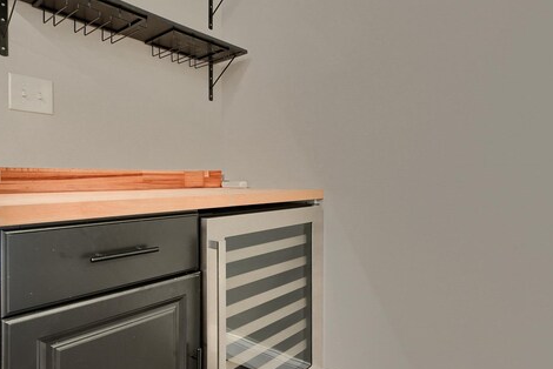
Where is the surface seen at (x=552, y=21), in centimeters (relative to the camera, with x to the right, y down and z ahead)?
(75, -44, 92)

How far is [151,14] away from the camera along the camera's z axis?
127cm

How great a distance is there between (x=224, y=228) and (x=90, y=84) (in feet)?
2.66

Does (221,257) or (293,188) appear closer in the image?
(221,257)

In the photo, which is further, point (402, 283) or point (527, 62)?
point (402, 283)

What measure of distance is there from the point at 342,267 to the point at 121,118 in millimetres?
1051

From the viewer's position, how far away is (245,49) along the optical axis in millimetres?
1699

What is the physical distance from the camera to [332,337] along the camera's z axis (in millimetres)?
1421

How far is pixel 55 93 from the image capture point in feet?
4.33

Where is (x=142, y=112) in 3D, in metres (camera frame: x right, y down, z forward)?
(-0.55, -0.30, 1.57)

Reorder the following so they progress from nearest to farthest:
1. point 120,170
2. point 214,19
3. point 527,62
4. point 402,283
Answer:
point 527,62, point 402,283, point 120,170, point 214,19

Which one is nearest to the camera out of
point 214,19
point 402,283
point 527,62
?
point 527,62

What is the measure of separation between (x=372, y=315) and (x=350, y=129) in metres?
0.68

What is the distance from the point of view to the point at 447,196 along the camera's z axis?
3.68 feet

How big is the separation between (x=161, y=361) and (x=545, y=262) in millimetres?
1042

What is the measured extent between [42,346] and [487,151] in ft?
3.91

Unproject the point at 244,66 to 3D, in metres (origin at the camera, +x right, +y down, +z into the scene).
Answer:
(-0.15, -0.57, 1.76)

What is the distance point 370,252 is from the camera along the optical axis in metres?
1.31

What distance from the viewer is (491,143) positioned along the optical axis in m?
1.03

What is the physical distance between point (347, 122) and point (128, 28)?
35.0 inches

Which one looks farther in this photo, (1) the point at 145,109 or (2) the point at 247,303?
(1) the point at 145,109

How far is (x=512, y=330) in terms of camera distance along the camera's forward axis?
1.01 meters

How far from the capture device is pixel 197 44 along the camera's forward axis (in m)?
1.58
